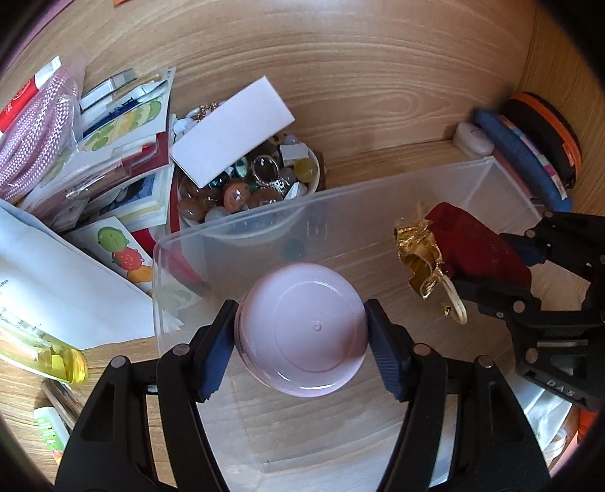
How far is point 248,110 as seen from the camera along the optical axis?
110 mm

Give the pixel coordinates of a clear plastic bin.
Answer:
[378, 201]

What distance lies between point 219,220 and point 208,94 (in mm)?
114

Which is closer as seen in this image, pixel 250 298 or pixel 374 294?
pixel 250 298

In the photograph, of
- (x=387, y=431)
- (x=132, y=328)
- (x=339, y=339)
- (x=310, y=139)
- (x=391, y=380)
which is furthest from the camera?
(x=310, y=139)

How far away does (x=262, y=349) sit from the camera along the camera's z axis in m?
0.08

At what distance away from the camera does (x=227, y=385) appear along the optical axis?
0.14 m

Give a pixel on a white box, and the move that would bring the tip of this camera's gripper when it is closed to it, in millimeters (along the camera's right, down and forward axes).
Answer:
(231, 133), offset (-40, -97, -15)

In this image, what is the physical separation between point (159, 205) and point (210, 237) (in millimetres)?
39

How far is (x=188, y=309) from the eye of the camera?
0.16 meters

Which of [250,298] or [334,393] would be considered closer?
[250,298]

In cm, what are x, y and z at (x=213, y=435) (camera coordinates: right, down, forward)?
(-6.3, 13.6, 11.4)

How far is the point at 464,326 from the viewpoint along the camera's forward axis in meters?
0.14

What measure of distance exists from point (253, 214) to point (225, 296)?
8.2cm

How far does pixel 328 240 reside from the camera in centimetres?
18.6

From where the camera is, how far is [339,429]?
117mm

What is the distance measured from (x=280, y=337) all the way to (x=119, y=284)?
0.10 metres

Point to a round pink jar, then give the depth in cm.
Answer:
(303,329), 8.9 cm

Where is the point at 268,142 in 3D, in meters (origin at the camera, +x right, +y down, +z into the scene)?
(-0.025, -0.074, 0.156)

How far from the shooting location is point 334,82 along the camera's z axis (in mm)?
173
